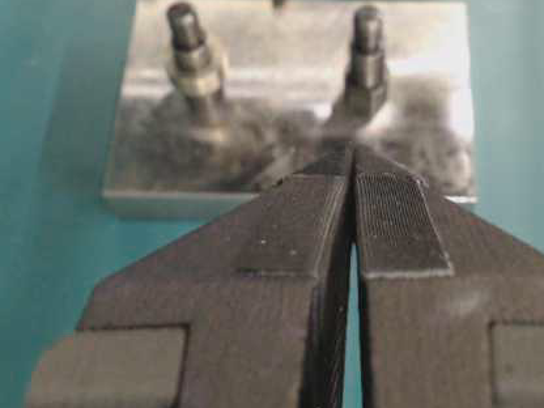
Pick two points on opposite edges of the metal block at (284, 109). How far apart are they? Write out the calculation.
Physical size ≈ 14.5 cm
Edge pixels: (118, 106), (472, 113)
Size in the image = √((472 - 118)² + (113 - 106)²) = 354 px
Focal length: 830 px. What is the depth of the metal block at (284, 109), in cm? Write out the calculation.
Depth = focal length · physical size / size in the image = 830 · 14.5 / 354 = 34.0 cm
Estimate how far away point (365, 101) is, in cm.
33.6
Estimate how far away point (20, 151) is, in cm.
35.7
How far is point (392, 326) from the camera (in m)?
0.079
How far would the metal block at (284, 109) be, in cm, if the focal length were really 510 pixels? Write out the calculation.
Depth = focal length · physical size / size in the image = 510 · 14.5 / 354 = 20.9 cm
